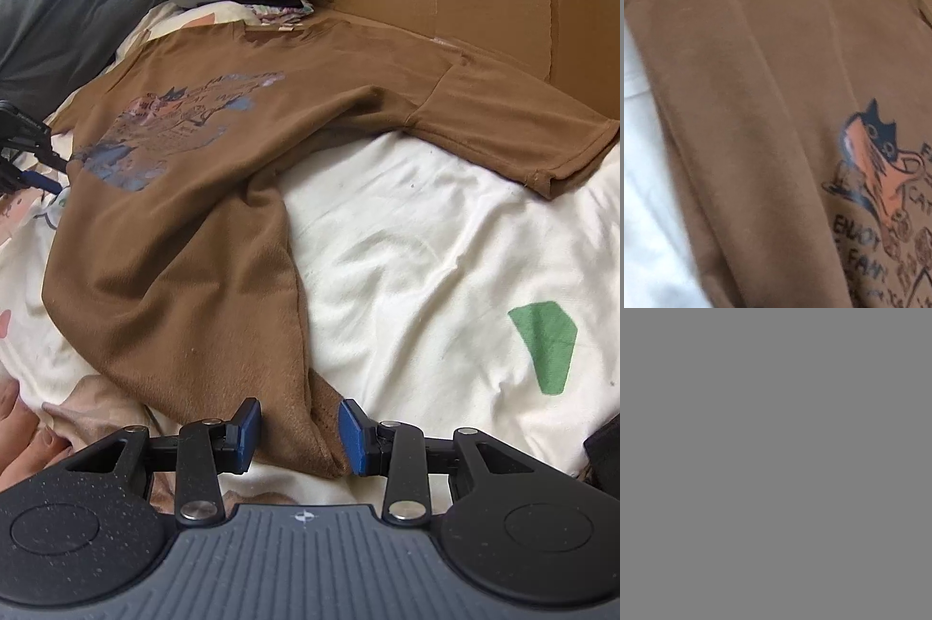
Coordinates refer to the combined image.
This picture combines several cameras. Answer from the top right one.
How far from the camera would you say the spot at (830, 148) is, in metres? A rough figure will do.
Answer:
0.21 m.
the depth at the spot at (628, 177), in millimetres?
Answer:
148 mm.
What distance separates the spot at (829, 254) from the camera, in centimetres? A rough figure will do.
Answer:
16 cm.
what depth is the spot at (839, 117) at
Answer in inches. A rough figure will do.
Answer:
9 in.
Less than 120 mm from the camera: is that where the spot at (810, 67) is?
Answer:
No.
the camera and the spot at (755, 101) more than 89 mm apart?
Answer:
Yes.
